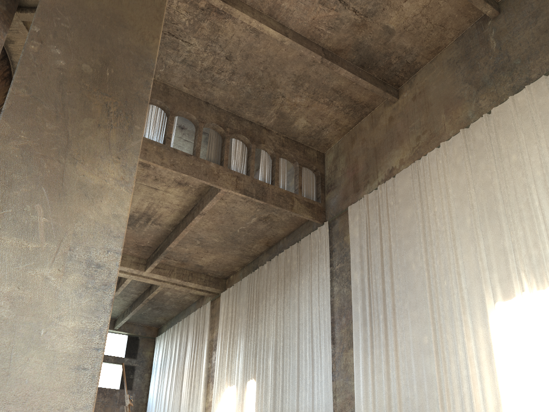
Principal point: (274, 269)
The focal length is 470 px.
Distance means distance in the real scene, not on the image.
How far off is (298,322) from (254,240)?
13.6 feet

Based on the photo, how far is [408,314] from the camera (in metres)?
10.8

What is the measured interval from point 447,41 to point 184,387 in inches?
677

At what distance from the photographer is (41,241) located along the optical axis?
11.6 ft

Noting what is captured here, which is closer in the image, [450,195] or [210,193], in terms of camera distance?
[450,195]

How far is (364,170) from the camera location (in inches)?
548

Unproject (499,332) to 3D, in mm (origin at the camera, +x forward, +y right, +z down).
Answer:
(8702, 4154, 1155)

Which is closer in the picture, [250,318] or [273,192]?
[273,192]

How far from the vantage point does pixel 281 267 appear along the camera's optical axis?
1651cm

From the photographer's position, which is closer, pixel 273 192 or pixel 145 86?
pixel 145 86

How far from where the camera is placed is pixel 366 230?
1284 cm

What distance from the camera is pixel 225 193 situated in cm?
1468

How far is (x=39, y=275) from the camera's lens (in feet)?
11.3

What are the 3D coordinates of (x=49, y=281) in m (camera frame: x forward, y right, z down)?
(3.46, -1.65, 0.09)

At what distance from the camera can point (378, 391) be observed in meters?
11.0

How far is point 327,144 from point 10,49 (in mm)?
10983

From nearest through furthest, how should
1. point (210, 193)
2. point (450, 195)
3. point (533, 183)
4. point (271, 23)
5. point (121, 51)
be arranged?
point (121, 51) → point (533, 183) → point (450, 195) → point (271, 23) → point (210, 193)

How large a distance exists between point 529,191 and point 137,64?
24.7 ft

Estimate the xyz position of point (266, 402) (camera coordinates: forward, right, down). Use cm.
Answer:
(1527, -25, 429)

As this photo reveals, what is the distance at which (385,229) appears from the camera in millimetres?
12195

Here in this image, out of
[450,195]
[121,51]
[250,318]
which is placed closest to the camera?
[121,51]

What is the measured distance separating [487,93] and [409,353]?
610cm

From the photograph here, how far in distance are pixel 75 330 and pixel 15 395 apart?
1.88ft
